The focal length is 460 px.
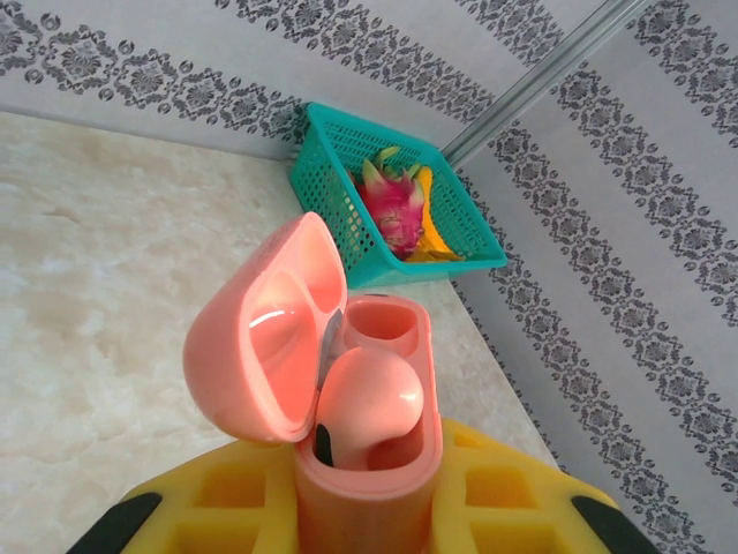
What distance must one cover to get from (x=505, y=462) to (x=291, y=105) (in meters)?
0.577

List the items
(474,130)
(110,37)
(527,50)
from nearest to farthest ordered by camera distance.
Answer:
(110,37), (527,50), (474,130)

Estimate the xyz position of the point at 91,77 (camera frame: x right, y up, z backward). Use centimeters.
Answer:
(-25.2, 18.9, -41.9)

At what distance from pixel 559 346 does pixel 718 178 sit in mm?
342

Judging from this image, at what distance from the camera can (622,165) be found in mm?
713

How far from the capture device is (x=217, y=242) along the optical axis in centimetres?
49.1

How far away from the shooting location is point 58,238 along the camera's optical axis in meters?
0.374

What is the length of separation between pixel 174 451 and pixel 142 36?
0.363m

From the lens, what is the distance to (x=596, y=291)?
29.41 inches

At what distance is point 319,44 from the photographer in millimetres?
513

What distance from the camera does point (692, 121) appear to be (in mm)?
653

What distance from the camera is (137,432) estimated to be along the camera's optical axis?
0.335 metres

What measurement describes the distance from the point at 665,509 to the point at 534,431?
231 millimetres

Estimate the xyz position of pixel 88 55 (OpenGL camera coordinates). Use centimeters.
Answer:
(-24.3, 20.0, -39.9)

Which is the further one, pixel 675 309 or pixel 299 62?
pixel 675 309

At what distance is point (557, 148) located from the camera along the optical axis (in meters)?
0.771

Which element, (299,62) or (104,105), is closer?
(104,105)
